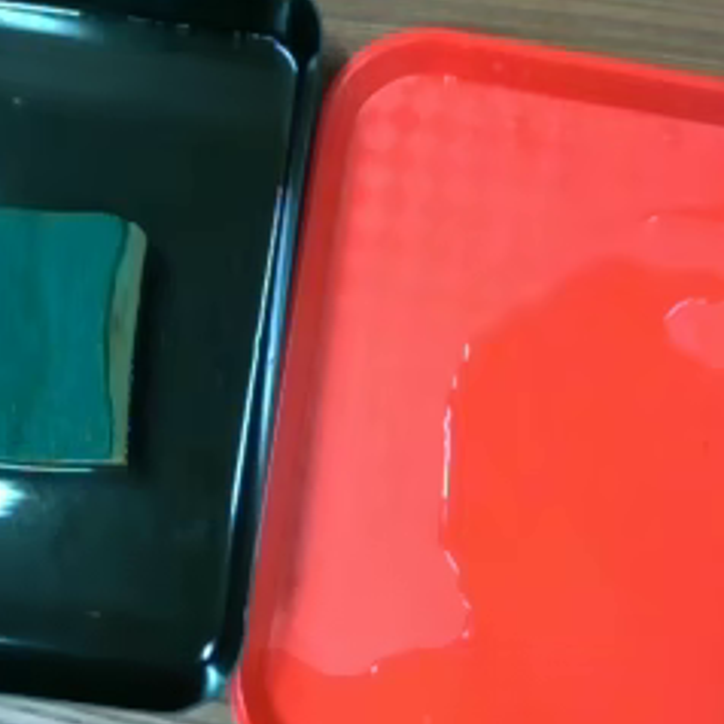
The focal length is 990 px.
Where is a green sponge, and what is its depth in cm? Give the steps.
Location: (44, 409)
Endpoints: (37, 467), (60, 213)
Size in the image = √((60 - 37)² + (467 - 213)²) = 255 px
Actual size ≈ 9.2 cm
Distance from the camera = focal length · actual size / size in the image = 990 · 9.2 / 255 = 35.7 cm
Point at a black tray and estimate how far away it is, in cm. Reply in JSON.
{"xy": [38, 77], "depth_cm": 39.8}
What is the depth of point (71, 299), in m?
0.356
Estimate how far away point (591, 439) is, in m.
0.392
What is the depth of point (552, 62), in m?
0.406
